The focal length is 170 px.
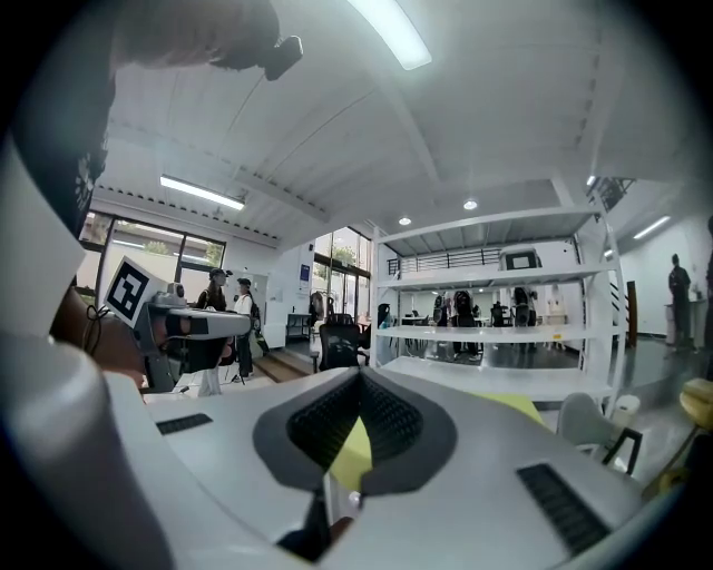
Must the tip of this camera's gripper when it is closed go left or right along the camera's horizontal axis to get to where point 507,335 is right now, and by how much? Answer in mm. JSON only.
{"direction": "right", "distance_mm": 956}

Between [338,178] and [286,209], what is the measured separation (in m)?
1.21

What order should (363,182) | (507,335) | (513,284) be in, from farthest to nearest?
(363,182) → (513,284) → (507,335)

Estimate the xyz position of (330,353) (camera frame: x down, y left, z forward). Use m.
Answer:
(0.793, 0.363, 1.904)

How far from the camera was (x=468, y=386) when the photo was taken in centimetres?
99.6

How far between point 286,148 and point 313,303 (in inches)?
151.04

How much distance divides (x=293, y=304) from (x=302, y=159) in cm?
342.5

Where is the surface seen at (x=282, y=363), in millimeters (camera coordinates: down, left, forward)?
(1413, 1444, 2779)

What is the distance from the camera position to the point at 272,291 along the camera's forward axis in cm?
353.6

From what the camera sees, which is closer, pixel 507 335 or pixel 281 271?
pixel 507 335

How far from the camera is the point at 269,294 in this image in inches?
135.47

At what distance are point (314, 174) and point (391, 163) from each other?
0.96m

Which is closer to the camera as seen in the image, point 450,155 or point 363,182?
point 450,155

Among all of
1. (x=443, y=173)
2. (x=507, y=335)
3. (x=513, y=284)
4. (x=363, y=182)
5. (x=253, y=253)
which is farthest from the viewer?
(x=253, y=253)

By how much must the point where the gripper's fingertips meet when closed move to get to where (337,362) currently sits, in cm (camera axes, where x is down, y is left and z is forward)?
(85.0, 27.9, 179.3)

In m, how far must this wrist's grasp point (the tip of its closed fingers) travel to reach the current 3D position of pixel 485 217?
1.39

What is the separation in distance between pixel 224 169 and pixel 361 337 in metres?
3.05

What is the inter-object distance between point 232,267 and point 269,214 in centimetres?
146.8

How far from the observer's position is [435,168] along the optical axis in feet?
4.96

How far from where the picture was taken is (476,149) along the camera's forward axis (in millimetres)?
1300

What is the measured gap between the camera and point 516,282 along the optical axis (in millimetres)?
1162

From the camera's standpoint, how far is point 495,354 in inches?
107.23

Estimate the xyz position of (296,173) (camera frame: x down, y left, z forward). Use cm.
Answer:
(-145.5, 81.8, 183.9)

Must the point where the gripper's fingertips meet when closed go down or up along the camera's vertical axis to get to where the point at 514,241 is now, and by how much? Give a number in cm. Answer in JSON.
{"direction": "up", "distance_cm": 49.0}

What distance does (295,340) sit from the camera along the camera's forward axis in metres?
4.07

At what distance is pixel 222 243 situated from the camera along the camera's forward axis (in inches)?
120.34

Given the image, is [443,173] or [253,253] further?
[253,253]
